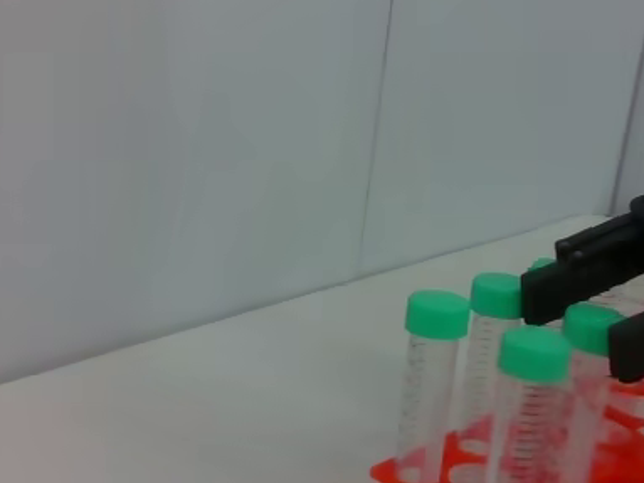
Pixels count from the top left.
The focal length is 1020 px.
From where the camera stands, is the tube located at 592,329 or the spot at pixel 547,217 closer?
The tube located at 592,329 is the nearer one.

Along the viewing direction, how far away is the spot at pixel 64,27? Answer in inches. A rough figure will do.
Approximately 19 in.

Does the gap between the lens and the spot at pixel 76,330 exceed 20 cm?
yep

